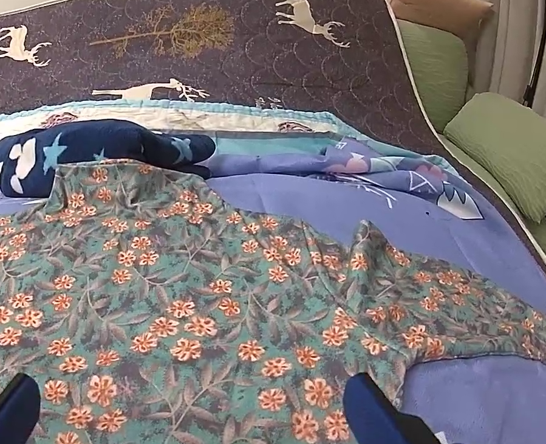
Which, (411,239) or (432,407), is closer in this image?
(432,407)

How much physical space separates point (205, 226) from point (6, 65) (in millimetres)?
1096

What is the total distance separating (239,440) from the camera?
6.97 inches

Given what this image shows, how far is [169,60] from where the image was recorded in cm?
99.5

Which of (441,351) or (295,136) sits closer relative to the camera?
(441,351)

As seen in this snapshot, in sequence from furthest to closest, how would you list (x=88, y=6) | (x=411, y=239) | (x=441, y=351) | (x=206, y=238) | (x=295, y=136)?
1. (x=88, y=6)
2. (x=295, y=136)
3. (x=411, y=239)
4. (x=206, y=238)
5. (x=441, y=351)

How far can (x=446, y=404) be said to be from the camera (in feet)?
0.720

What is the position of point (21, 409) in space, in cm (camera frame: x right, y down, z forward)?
(-7.0, 5.3, 7.8)

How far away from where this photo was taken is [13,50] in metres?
0.926

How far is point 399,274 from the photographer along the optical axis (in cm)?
33.5

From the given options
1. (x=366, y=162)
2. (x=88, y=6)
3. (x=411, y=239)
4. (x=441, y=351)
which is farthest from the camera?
(x=88, y=6)

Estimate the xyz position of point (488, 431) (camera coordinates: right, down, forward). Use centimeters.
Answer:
(16.1, 13.4, 19.9)

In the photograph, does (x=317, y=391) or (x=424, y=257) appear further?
(x=424, y=257)

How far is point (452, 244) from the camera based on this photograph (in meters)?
0.428

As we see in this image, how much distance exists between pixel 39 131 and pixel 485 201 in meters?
0.740

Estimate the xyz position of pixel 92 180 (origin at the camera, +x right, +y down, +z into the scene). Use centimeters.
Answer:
(-19.6, -5.0, 37.6)

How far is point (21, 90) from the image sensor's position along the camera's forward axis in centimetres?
88.4

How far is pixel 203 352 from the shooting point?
23.3cm

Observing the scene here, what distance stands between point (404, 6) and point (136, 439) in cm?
146.6

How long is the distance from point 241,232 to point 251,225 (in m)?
0.015

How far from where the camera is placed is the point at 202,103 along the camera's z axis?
0.879 metres

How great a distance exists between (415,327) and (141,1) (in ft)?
3.991

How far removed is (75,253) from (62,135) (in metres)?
0.205
